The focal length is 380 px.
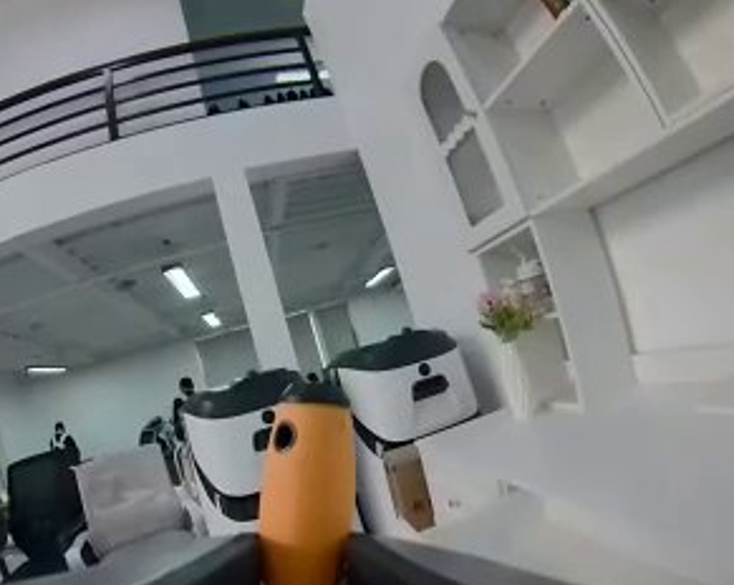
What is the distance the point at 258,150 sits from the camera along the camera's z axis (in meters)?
2.46

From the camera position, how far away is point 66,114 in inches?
92.62

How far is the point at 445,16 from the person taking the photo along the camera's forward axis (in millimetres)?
1058

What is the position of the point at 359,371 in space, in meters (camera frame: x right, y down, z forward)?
(-0.028, 0.334, 1.584)

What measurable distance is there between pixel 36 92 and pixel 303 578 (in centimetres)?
385.5

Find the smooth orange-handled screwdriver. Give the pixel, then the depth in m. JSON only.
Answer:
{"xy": [301, 538], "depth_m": 0.086}

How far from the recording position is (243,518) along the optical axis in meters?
1.20

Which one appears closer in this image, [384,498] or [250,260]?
[384,498]

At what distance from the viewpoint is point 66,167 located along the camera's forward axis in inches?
82.02

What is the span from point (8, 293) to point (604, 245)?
467.0 centimetres

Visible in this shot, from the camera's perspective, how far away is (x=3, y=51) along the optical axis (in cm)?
238.0

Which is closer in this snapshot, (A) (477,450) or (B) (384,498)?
(A) (477,450)

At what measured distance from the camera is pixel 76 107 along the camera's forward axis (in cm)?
238.9

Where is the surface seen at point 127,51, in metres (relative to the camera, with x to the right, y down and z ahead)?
(-1.981, -2.204, 2.722)

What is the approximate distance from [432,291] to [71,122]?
9.650 ft

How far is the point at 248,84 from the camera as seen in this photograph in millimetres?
2839

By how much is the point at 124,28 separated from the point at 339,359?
3.57 meters
